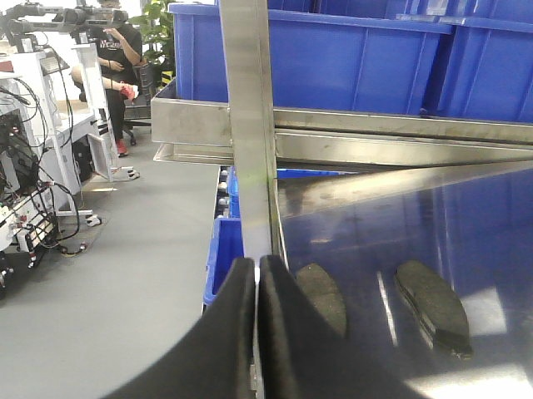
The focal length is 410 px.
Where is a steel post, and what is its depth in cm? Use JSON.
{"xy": [247, 125], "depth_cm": 61.5}
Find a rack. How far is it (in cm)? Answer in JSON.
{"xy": [376, 133], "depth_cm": 66.7}
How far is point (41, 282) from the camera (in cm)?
172.5
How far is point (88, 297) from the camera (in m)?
1.614
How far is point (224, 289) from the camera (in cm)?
10.0
